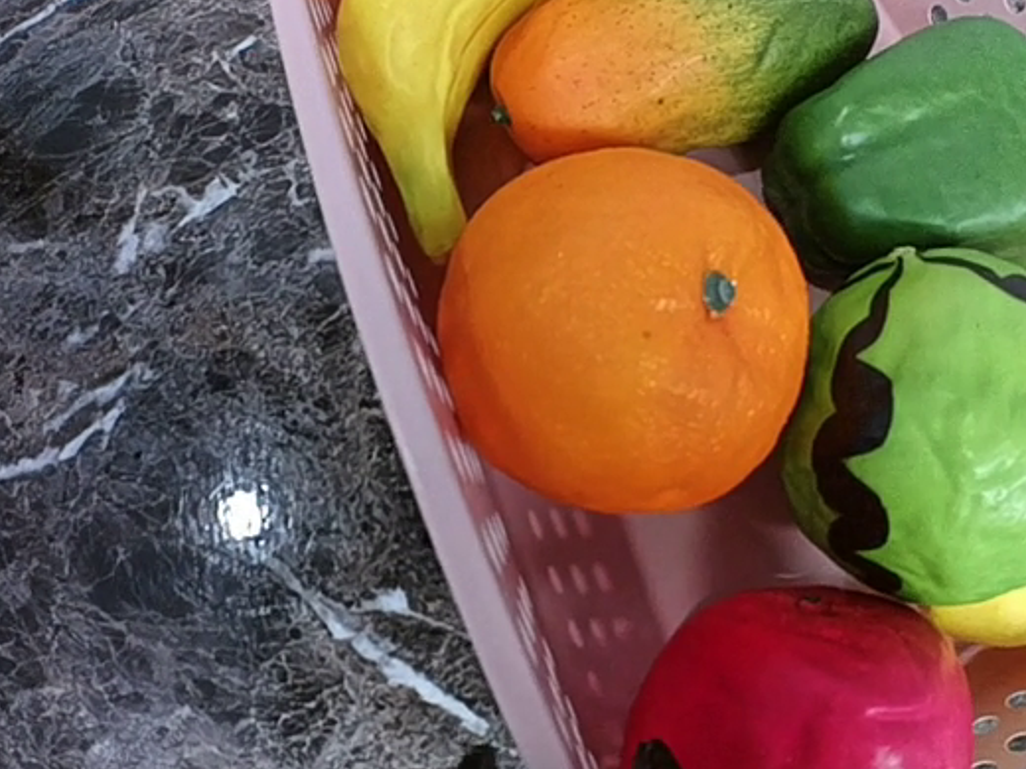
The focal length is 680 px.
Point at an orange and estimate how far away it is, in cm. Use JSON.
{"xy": [622, 318], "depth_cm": 10.7}
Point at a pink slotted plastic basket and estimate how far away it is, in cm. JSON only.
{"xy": [571, 596], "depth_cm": 16.4}
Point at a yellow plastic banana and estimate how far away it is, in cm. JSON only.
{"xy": [431, 2], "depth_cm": 12.0}
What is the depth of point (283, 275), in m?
0.17
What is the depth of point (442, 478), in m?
0.09
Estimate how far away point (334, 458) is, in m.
0.17
